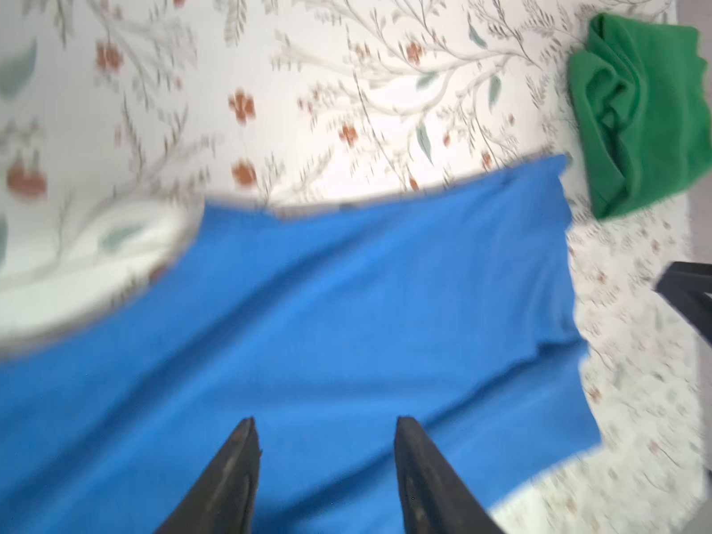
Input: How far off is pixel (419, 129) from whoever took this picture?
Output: 24.1 centimeters.
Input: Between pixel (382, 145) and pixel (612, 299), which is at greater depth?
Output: Pixel (612, 299).
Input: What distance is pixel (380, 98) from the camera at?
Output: 22.4 centimeters.
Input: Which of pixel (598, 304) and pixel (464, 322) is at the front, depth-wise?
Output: Pixel (464, 322).
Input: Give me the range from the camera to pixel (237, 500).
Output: 7.3 centimeters.
